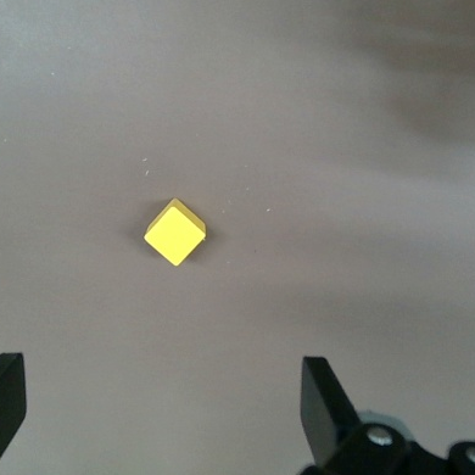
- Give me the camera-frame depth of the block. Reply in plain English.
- The range from the camera to the block is 51.0 cm.
